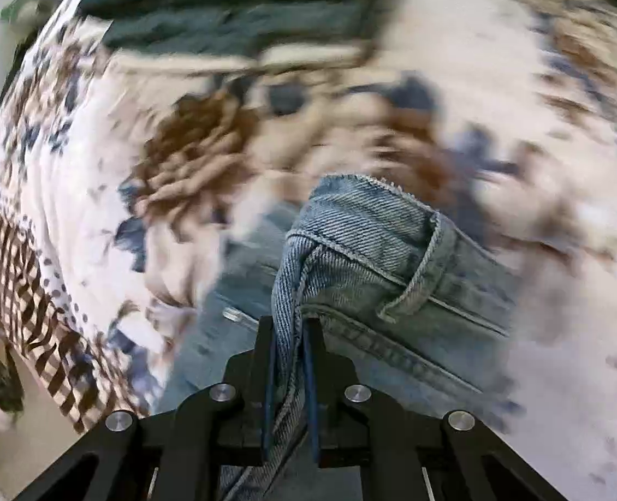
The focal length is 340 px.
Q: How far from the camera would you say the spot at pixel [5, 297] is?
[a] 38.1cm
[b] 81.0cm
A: a
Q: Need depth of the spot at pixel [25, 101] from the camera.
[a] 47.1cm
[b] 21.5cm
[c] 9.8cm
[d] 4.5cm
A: a
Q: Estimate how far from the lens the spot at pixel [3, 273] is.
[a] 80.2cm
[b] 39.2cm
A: b
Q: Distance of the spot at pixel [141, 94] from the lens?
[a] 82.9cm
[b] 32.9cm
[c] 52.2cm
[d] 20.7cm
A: b
